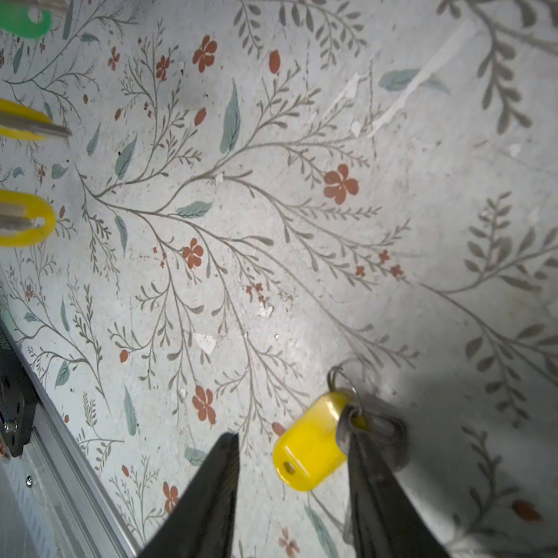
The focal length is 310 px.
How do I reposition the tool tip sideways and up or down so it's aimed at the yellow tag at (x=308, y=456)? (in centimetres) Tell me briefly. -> Shift 1 centimeter right and 3 centimeters down.
